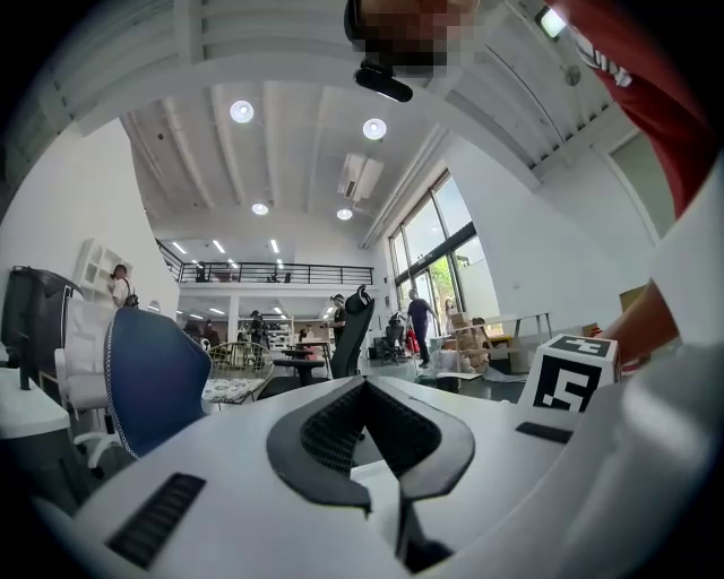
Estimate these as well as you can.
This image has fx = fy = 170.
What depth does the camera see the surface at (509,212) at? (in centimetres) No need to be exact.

About 204 centimetres.

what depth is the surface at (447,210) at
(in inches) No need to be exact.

About 145 inches.

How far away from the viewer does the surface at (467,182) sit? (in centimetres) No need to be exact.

About 268 centimetres.

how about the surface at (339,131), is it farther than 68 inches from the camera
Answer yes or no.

Yes.

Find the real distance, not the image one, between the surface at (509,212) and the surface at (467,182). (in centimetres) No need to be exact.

About 110 centimetres.

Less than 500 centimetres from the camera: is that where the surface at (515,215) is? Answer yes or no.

Yes.

